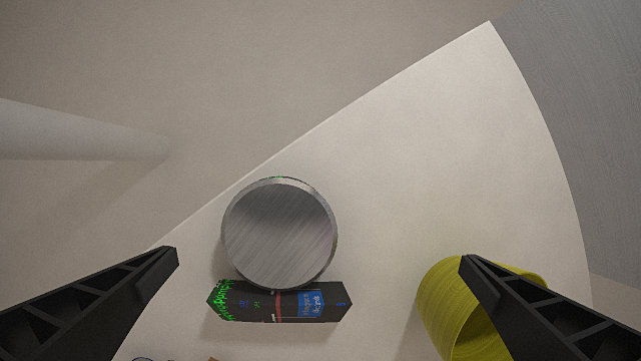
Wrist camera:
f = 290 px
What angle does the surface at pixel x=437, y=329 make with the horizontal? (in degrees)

84°

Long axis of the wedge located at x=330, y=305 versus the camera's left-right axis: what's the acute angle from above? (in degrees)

2°

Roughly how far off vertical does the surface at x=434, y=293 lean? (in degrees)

9°

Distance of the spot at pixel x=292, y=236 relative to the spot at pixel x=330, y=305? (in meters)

0.057m

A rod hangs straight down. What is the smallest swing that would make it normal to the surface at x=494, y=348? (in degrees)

83°

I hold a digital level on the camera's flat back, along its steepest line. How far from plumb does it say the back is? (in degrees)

83°

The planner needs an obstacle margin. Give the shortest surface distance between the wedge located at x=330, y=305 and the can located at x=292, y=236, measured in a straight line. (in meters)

0.005m

